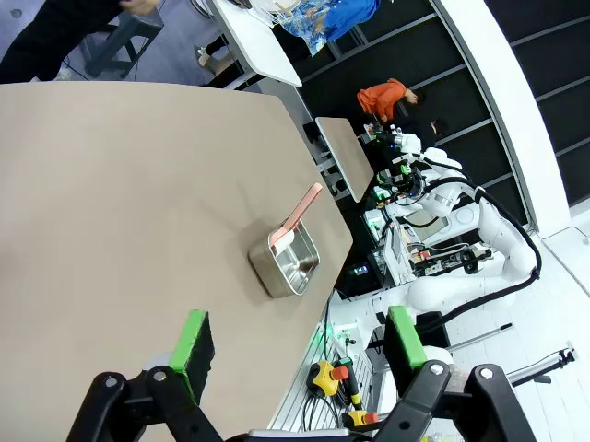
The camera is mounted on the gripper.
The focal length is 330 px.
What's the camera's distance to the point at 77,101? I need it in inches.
14.7 in
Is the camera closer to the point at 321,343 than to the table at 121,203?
no
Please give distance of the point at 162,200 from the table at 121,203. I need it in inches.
3.1 in
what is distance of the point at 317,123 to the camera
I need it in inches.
79.7 in
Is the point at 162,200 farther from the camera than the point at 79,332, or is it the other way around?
the point at 162,200
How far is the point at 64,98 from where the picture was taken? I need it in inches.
14.0 in
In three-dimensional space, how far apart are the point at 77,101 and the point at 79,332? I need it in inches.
12.1 in
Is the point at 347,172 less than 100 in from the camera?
yes
